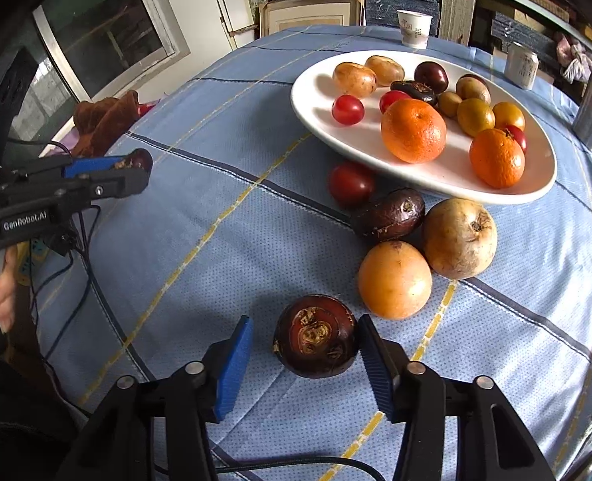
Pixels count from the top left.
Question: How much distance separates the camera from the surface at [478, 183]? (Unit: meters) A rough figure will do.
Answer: 0.14 meters

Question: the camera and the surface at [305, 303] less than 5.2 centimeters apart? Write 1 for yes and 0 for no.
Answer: 0

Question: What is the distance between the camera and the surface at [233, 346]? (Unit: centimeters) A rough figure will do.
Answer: 9 centimeters

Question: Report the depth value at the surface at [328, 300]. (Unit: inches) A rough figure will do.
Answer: 4 inches

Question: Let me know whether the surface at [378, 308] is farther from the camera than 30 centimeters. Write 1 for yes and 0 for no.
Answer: 0

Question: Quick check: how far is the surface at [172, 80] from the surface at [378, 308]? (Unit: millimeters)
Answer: 1417 millimeters

